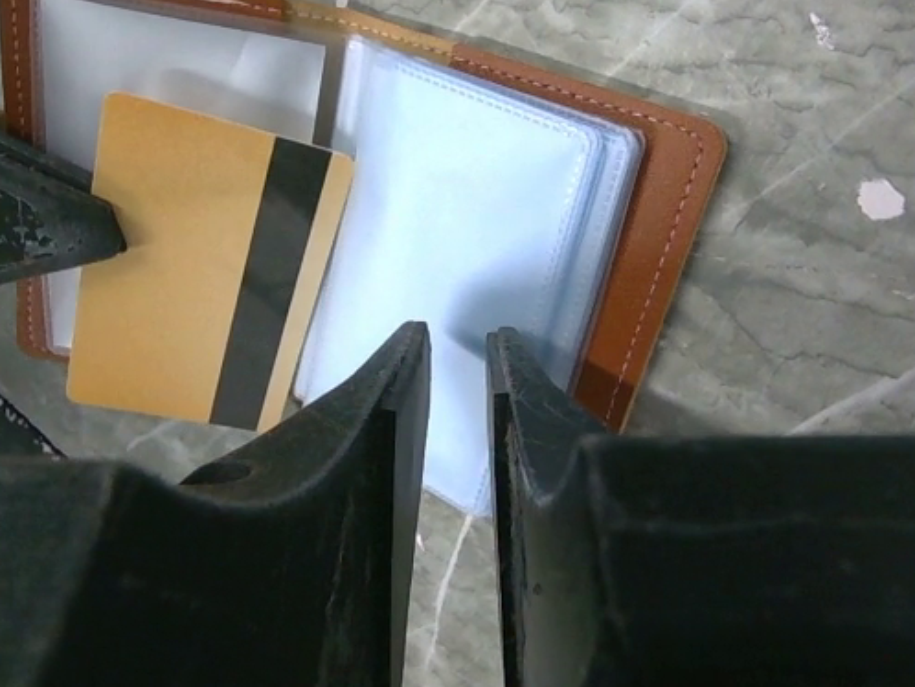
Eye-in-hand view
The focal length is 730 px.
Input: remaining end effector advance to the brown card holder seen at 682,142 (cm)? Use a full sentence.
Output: Along where the gripper points, the separation between its tips and the brown card holder seen at 682,142 is 1.7 centimetres.
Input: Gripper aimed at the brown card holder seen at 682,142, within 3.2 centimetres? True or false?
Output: false
